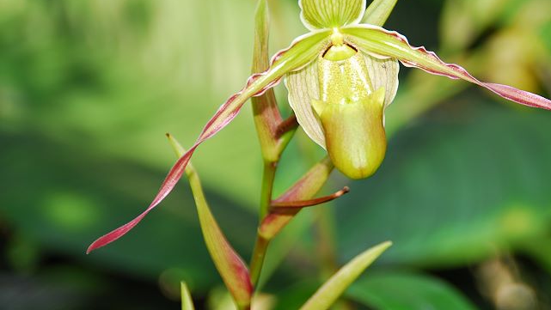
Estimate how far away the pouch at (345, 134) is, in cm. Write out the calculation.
Opposite edges: (358, 97), (358, 179)
True size ≈ 2.3 cm
Apparent size = 179 - 97 = 82 px
Focal length ≈ 3040 px
Distance from the camera = focal length · true size / apparent size = 3040 · 2.3 / 82 = 85.3 cm
